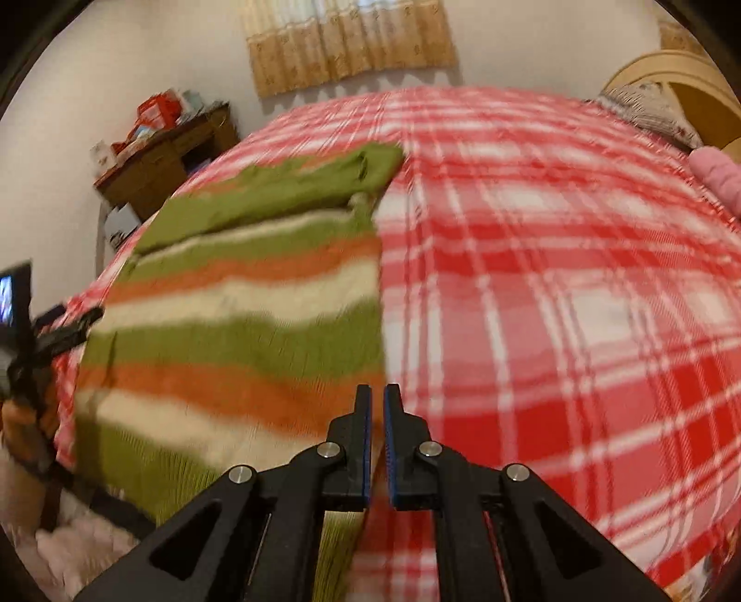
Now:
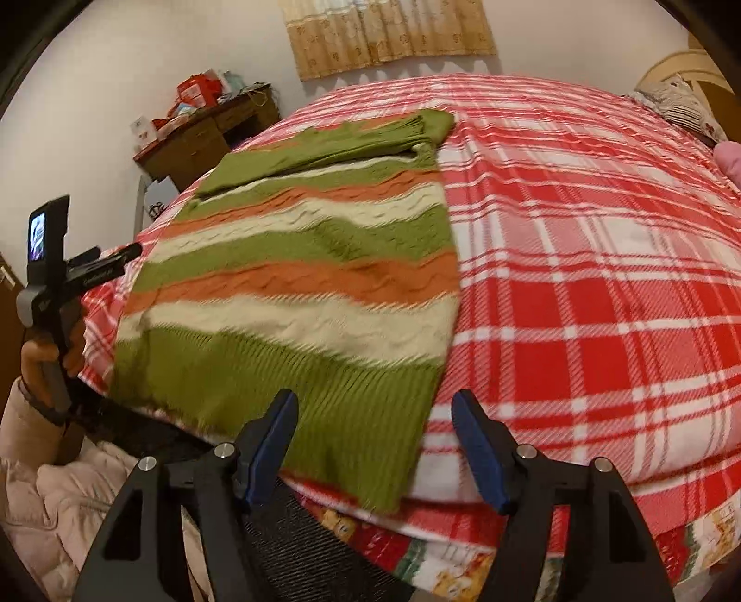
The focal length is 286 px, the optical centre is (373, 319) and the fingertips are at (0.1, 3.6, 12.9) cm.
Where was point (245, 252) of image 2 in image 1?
[173, 343]
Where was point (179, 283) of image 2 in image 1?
[121, 365]
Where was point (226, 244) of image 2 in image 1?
[158, 327]
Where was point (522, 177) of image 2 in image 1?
[475, 237]
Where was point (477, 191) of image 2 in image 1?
[418, 267]
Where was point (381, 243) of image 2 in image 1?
[301, 351]
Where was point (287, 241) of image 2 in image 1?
[210, 337]
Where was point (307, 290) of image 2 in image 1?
[228, 408]
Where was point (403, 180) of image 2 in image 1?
[332, 253]
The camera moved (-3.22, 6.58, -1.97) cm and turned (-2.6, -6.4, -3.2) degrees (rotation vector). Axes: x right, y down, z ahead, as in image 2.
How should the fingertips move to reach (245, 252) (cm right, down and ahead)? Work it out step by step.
In image 1: (173, 343)
Lens distortion: too large to triangulate
Estimated depth ≈ 24.7 cm
Right of the camera ≈ -12.2 cm
Down from the camera ≈ -6.4 cm
From the fingertips = (right, down, depth) - fingertips = (-12.2, -6.4, 24.7) - (0.1, 3.6, 12.9) = (-12.3, -10.0, 11.8) cm
Is that point where the fingertips would close? no
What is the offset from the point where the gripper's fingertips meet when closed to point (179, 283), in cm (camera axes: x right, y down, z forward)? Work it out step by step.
In image 1: (121, 365)
Lens distortion: too large to triangulate
Estimated depth ≈ 25.8 cm
Right of the camera ≈ -21.2 cm
Down from the camera ≈ -3.9 cm
From the fingertips = (right, down, depth) - fingertips = (-21.2, -3.9, 25.8) - (0.1, 3.6, 12.9) = (-21.3, -7.5, 12.9) cm
Is that point where the fingertips would close? no
